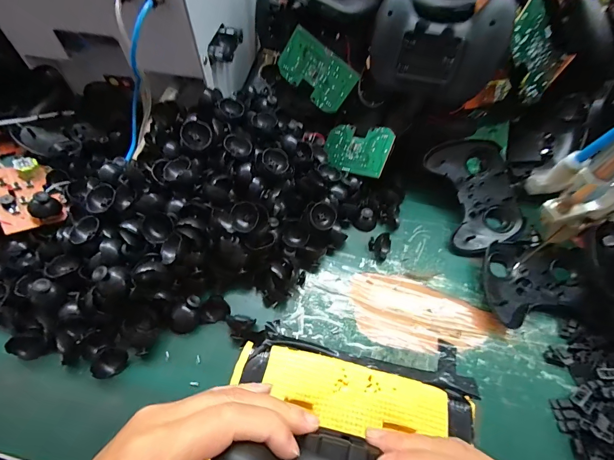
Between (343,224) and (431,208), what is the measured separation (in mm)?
105

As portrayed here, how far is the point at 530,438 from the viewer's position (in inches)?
10.14

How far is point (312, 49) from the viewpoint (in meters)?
0.36

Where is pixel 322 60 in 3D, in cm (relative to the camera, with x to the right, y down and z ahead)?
(1.7, -19.4, 36.6)

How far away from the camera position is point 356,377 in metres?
0.26

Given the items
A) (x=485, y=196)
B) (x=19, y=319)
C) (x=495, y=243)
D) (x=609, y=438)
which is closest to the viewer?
(x=609, y=438)

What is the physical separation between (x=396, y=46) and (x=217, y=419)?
1.106 ft

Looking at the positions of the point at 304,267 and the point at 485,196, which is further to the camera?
the point at 485,196

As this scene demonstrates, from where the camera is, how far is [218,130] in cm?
31.9

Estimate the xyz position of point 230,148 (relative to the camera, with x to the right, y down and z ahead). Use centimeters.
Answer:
(-7.6, -8.1, 31.9)

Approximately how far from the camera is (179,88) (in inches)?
14.47

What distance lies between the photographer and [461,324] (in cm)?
30.5

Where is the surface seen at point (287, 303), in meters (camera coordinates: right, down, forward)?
(-0.019, 0.072, 0.309)

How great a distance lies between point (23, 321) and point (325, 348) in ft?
0.86

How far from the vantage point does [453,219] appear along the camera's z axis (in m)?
0.36

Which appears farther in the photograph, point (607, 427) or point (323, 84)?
point (323, 84)

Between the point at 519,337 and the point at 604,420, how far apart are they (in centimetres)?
7.8

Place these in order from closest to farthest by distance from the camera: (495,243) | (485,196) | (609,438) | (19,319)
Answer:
1. (609,438)
2. (19,319)
3. (495,243)
4. (485,196)

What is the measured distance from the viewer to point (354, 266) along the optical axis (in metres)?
0.33

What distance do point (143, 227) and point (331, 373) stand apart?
8.01 inches

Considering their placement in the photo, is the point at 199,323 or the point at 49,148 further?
the point at 49,148

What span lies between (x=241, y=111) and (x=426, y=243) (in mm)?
252

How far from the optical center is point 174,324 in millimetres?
288
